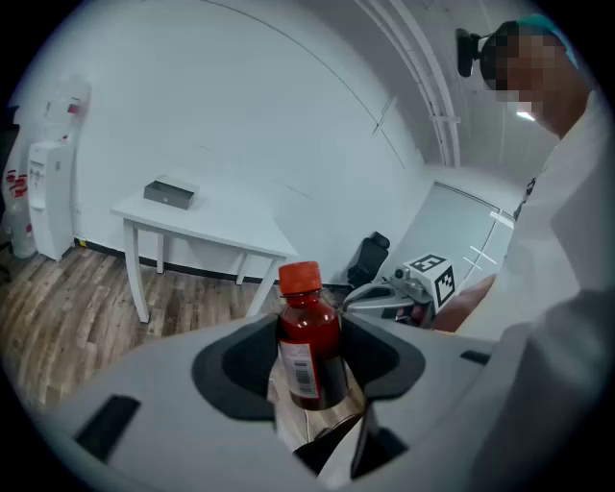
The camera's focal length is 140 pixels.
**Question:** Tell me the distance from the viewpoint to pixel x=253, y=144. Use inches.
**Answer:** roughly 32.9 inches

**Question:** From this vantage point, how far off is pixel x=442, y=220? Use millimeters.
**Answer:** roughly 1629 millimeters

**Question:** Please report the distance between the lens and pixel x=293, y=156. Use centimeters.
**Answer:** roughly 100.3 centimeters

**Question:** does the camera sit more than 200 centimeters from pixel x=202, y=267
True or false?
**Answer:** false

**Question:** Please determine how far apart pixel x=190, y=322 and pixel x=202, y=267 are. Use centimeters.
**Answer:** roughly 48.9 centimeters

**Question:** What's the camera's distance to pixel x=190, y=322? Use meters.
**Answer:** roughly 0.750 meters

